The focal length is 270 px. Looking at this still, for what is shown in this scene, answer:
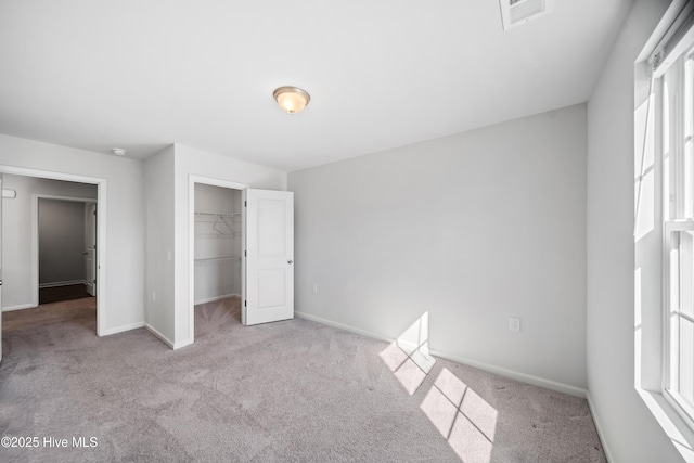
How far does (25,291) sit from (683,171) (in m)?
7.74

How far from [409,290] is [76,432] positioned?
2914 millimetres

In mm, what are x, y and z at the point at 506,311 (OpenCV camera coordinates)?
(1475, 740, 2486)

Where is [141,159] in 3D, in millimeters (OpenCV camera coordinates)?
(-2902, -1011, 3809)

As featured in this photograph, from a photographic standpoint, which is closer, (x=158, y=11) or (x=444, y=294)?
(x=158, y=11)

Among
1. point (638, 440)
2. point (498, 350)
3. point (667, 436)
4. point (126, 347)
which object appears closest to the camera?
point (667, 436)

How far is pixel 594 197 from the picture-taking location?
1.91 metres

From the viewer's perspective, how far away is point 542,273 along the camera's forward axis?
2322 mm

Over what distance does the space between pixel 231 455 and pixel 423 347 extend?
6.76ft

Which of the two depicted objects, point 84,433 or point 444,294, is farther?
point 444,294

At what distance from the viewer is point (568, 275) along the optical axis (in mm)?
2215

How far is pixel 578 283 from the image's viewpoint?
85.9 inches

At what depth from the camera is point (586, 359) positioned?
217 centimetres

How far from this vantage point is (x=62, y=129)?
2695 millimetres

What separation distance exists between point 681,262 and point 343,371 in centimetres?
238

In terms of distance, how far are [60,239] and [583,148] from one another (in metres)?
9.74

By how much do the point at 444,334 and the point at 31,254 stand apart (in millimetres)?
6715

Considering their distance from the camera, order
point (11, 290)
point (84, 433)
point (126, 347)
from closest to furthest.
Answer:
point (84, 433) < point (126, 347) < point (11, 290)

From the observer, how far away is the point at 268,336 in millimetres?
3441

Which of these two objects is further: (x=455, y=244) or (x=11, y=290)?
(x=11, y=290)

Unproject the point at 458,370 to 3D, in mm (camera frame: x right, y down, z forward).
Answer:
(1074, 1341, 2605)

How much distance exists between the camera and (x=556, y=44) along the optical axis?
1.50 m

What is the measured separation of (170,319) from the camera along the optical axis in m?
3.20
